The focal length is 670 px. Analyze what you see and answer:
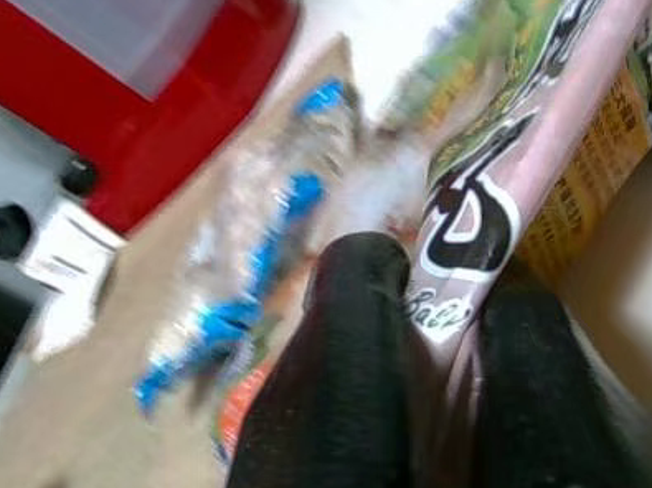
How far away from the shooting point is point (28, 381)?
447 mm

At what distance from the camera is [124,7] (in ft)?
1.235

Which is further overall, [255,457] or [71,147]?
[71,147]

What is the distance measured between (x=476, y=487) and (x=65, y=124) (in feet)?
1.322

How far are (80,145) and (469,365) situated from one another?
40.0 centimetres

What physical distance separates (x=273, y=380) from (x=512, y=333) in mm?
25

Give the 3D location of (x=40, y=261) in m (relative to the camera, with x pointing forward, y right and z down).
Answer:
(0.472, -0.197, 0.011)

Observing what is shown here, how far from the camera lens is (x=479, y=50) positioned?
146mm

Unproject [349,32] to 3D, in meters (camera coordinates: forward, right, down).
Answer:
(0.355, 0.013, -0.116)

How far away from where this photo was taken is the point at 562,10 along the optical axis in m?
0.087

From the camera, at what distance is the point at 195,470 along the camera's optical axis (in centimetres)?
20.8

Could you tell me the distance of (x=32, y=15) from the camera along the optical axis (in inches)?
14.59

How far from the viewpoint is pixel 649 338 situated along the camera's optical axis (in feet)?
0.340

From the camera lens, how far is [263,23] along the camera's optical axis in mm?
423

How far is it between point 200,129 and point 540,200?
0.353 meters

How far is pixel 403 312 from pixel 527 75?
0.037 metres

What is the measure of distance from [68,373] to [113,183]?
12.3cm

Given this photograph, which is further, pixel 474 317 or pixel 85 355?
pixel 85 355

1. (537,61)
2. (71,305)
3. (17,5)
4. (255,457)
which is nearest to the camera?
(255,457)

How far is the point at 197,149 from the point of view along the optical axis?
1.353 feet

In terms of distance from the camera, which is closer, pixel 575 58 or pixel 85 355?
pixel 575 58

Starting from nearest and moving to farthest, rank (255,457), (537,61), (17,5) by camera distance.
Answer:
(255,457)
(537,61)
(17,5)

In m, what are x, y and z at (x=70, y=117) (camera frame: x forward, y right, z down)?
(0.411, -0.156, -0.078)
